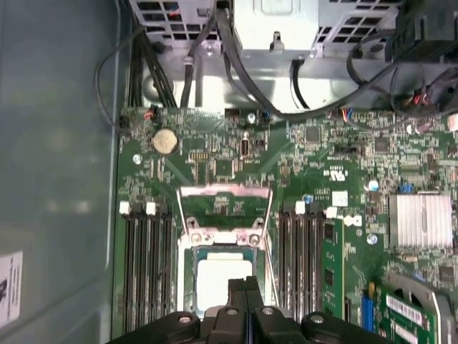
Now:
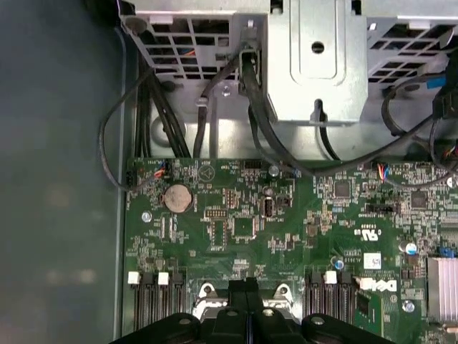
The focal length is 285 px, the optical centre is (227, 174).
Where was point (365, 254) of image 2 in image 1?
[333, 193]
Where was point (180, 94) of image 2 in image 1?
[169, 56]
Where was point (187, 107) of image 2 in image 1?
[176, 67]
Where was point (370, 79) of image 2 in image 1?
[337, 39]
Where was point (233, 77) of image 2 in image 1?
[215, 37]
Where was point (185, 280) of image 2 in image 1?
[171, 214]
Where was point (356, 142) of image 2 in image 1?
[326, 97]
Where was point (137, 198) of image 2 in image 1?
[129, 143]
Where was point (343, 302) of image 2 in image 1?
[313, 234]
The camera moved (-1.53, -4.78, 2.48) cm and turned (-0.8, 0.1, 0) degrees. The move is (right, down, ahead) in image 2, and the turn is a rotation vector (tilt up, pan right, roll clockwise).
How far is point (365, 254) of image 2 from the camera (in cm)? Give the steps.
Same point in image 1: (333, 193)
Lens distortion: small
Corrected for the turn = (333, 193) rotated by (0.8, -0.1, 0) degrees = (332, 189)
Parallax in y = 189 − 254 = -65 px
Pixels from centre = 189 − 174 = 15 px
Depth = (focal length × move down − pixels from centre × move ahead) / parallax = (285 × (-4.78) − 15 × 2.48) / (-65) = (-1362.3 − 37.2) / (-65) = -1399.5 / (-65) = 21.5 cm
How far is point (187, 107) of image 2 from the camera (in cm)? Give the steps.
Same point in image 1: (176, 67)
Lens distortion: small
Corrected for the turn = (176, 67) rotated by (0.8, -0.1, 0) degrees = (175, 62)
Parallax in y = 62 − 107 = -45 px
Pixels from centre = 62 − 174 = -112 px
Depth = (focal length × move down − pixels from centre × move ahead) / parallax = (285 × (-4.78) − (-112) × 2.48) / (-45) = (-1362.3 − (-277.76)) / (-45) = -1084.54 / (-45) = 24.1 cm
